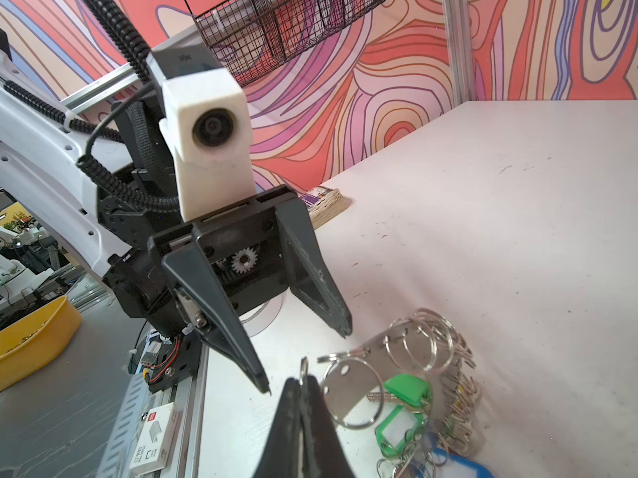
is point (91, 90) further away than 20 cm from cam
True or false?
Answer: True.
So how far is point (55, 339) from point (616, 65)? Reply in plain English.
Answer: About 109.2 cm apart.
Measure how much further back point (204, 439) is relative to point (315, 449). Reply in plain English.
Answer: Estimated 20.2 cm.
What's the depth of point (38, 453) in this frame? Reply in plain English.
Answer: About 32.8 cm from the camera.
